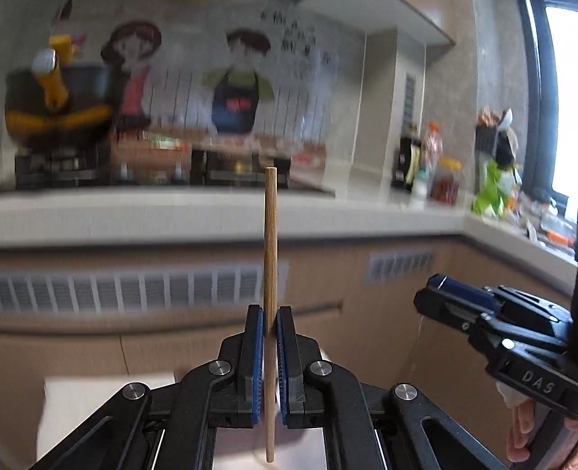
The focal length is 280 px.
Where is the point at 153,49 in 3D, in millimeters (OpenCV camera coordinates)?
(-418, -596, 660)

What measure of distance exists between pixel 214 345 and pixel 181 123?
0.691 m

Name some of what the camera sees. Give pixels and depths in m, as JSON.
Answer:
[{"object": "wooden chopstick", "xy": [270, 250], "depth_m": 0.132}, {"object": "pot", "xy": [55, 110], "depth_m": 0.317}, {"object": "white cloth", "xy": [86, 403], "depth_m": 0.299}, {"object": "kitchen counter", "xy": [176, 214], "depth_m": 0.328}]

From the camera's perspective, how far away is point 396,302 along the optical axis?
68.3cm

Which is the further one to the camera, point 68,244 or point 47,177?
point 47,177

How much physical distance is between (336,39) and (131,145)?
0.889 meters

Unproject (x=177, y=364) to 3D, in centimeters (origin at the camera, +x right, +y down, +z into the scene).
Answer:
(-19.6, 23.3, 43.1)

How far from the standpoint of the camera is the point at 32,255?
0.852ft

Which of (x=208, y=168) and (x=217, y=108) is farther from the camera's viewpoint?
(x=217, y=108)

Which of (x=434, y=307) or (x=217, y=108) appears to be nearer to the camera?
(x=434, y=307)

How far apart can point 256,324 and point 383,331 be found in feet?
2.307

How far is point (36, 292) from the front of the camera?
0.897 feet

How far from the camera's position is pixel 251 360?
0.272 ft

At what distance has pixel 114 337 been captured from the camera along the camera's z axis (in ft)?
1.197

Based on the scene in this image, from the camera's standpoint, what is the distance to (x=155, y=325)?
387 millimetres

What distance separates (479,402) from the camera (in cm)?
58.5

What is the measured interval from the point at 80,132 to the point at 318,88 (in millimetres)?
866

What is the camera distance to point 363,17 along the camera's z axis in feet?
2.691
